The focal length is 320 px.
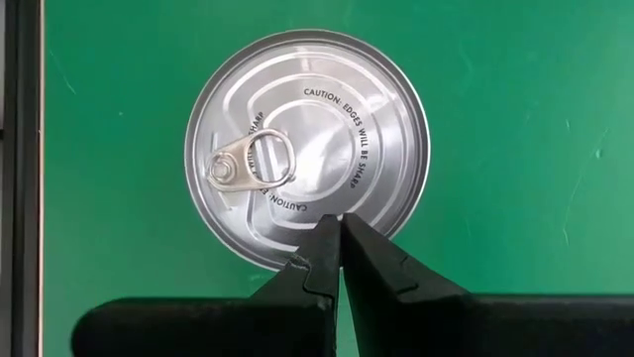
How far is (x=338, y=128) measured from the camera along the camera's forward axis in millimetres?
112

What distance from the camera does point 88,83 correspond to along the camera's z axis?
0.16 m

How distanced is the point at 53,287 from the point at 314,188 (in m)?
0.14

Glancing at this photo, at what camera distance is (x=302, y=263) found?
0.07 m

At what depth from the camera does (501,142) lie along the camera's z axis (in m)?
0.14

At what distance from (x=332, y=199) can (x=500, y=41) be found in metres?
0.11

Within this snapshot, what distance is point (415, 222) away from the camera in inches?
5.49

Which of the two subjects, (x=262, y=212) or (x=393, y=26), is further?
(x=393, y=26)

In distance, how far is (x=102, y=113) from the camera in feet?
0.53

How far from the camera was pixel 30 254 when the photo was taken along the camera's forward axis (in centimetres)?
16.1

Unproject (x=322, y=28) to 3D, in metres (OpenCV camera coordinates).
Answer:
(0.003, -0.069, 0.150)

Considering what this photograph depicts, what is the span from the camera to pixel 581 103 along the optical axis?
136mm

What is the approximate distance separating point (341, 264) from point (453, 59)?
10.6 centimetres

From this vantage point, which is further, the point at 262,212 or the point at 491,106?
the point at 491,106

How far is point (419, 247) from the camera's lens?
0.455 ft

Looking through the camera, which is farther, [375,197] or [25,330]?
[25,330]

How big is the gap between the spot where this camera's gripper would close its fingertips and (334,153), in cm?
2.7

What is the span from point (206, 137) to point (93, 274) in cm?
10.1

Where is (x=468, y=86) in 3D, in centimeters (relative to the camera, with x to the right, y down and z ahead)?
(6.7, -4.0, 14.1)

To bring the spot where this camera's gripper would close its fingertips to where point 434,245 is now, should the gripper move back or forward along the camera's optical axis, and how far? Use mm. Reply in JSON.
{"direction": "forward", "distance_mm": 29}

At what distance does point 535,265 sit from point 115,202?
0.630 feet

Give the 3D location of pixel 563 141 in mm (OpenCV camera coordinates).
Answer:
(105, -15, 135)

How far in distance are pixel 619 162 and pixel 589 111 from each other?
2.4 centimetres

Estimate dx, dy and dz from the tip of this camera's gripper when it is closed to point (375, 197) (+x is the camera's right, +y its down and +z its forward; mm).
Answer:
(10, -11, 3)

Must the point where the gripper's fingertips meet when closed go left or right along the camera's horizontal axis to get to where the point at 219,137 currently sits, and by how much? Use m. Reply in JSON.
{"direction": "left", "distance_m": 0.045}
